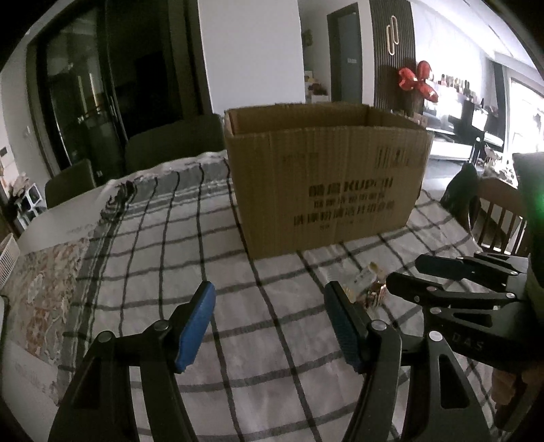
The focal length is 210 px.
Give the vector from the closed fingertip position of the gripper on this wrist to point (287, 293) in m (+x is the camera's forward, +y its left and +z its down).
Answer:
(0.085, -0.020, 0.032)

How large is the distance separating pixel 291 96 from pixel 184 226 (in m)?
1.218

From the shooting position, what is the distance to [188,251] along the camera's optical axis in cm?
27.4

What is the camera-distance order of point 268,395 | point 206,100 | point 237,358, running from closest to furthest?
point 268,395, point 237,358, point 206,100

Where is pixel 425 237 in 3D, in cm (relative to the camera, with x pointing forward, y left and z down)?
(25.1, -23.3, 1.0)

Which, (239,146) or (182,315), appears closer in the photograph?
(182,315)

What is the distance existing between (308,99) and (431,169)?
2.243 m

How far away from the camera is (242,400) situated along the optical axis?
0.135 m

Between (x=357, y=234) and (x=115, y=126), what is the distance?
5.501ft

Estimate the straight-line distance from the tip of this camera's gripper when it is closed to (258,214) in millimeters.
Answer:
91

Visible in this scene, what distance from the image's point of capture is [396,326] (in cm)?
16.9

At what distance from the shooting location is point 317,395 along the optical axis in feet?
0.436

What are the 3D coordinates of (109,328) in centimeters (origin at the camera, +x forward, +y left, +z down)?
(18.2, 19.9, 12.1)

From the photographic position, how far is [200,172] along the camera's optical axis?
470mm

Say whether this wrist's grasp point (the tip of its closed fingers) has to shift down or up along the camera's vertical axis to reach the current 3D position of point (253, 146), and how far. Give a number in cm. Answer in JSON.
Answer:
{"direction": "up", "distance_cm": 10.2}

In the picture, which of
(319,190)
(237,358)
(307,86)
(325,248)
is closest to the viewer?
(237,358)

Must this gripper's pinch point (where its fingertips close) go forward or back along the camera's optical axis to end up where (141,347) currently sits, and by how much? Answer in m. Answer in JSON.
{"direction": "back", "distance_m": 0.072}

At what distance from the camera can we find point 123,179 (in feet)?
1.735

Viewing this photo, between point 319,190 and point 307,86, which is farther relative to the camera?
point 307,86

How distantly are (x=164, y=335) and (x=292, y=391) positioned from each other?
133mm

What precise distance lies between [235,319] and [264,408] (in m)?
0.096

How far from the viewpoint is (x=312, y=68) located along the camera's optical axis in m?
2.987

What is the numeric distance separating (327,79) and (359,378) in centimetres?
379.2

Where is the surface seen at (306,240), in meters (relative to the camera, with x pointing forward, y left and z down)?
(0.245, -0.044, 0.011)

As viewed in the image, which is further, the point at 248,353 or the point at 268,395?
the point at 248,353

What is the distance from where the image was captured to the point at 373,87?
1762mm

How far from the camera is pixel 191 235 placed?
0.300 m
